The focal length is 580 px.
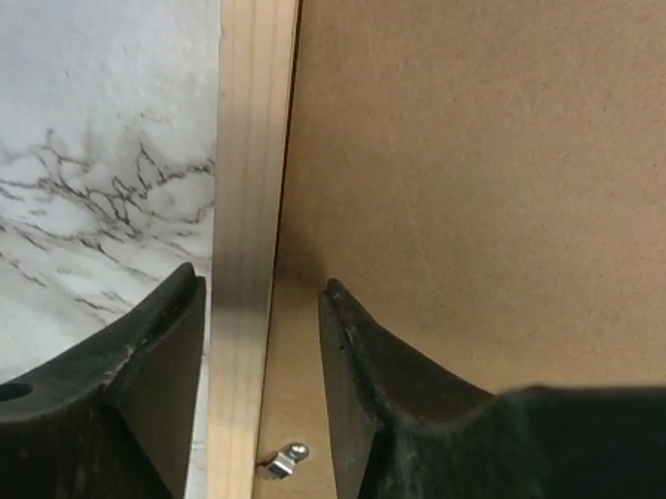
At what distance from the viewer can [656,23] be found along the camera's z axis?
12.0cm

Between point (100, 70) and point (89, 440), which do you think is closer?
point (89, 440)

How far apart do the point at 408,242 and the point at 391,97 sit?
0.039 metres

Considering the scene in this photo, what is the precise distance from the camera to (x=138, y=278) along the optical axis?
17.0cm

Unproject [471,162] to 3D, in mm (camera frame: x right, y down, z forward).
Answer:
(32, -20, 138)

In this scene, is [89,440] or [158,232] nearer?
[89,440]

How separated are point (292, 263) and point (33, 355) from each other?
0.101 meters

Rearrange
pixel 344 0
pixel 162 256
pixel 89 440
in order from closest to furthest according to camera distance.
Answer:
1. pixel 89 440
2. pixel 344 0
3. pixel 162 256

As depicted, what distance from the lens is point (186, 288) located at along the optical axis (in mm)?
135

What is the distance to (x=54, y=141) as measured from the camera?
146mm

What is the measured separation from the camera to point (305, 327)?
0.167 metres

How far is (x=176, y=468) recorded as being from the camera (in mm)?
123

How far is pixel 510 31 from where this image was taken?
122mm

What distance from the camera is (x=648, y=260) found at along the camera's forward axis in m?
0.152

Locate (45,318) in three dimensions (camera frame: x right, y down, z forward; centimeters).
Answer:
(-9.2, 2.2, 18.0)

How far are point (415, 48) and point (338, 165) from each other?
0.032 m

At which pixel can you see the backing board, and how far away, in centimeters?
(516, 79), 12.7 centimeters

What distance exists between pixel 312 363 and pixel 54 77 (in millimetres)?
106
